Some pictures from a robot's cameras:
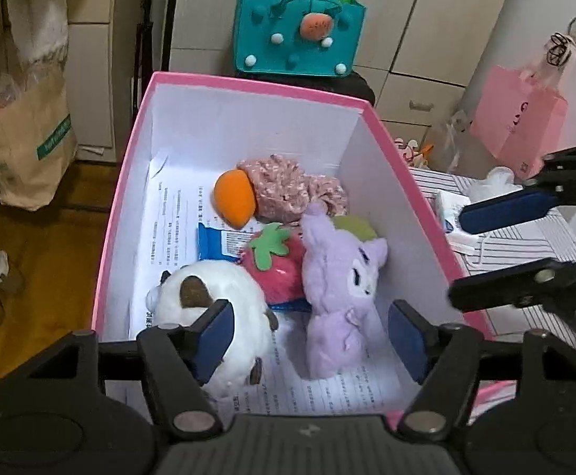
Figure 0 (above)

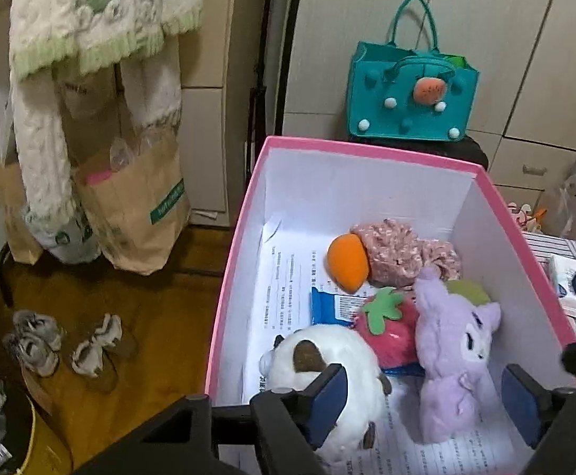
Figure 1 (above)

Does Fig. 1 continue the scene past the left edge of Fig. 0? yes
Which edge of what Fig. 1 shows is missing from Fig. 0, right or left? left
